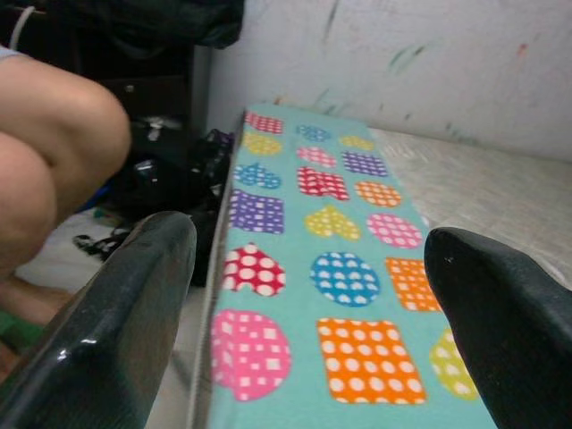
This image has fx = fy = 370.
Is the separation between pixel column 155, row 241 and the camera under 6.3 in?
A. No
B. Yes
B
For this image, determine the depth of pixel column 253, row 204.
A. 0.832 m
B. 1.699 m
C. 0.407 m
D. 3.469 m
A
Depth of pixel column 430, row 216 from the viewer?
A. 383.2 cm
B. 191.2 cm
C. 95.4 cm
C
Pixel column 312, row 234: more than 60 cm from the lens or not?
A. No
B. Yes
B
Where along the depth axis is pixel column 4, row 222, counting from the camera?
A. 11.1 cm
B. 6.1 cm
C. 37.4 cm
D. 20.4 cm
C
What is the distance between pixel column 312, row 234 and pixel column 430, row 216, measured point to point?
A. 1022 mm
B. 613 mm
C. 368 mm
C
